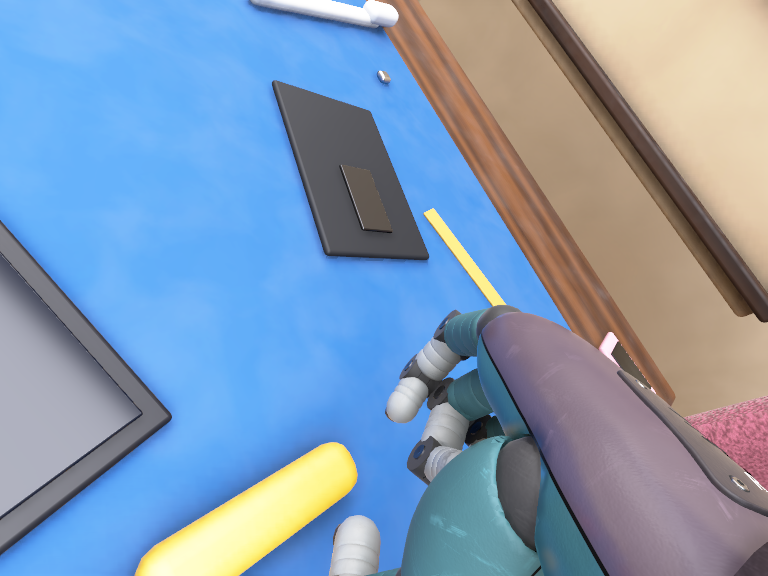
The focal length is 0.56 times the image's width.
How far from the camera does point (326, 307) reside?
0.905 ft

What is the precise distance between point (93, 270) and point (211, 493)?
115 mm

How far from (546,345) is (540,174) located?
4.969 feet

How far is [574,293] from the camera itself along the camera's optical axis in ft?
1.685

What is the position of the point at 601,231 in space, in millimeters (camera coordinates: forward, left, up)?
(1396, -686, 178)

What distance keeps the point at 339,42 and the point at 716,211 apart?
713 mm

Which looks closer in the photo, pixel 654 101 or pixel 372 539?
pixel 372 539

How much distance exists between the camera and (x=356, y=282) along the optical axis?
302 mm

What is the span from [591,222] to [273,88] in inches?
51.28

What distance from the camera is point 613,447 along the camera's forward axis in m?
0.079

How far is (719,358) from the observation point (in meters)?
1.252

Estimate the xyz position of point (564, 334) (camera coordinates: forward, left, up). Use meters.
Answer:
(0.118, -0.048, -0.012)

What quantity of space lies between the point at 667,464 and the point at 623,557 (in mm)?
18

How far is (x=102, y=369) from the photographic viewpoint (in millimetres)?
182

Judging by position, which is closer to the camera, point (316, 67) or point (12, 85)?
point (12, 85)

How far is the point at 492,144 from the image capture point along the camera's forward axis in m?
0.582

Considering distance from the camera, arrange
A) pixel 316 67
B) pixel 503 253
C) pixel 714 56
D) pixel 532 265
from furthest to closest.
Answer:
pixel 714 56
pixel 532 265
pixel 503 253
pixel 316 67

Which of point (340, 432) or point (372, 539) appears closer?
point (372, 539)

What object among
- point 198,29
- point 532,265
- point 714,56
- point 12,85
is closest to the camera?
point 12,85

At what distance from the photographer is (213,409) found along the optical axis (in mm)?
207

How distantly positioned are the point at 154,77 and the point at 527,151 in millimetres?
1415

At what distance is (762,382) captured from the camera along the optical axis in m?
1.197

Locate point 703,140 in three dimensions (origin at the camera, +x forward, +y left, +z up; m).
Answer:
(0.766, -0.553, 0.255)
